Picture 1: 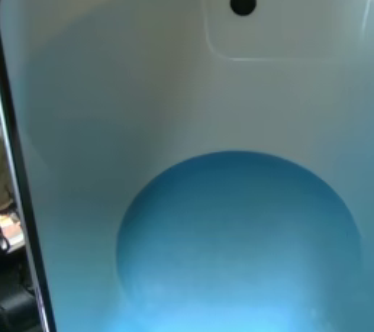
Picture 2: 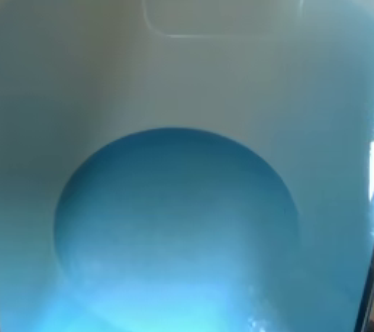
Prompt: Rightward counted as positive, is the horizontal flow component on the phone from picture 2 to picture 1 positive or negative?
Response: positive

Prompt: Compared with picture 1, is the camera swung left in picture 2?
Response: no

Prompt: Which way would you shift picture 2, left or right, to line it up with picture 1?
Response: right

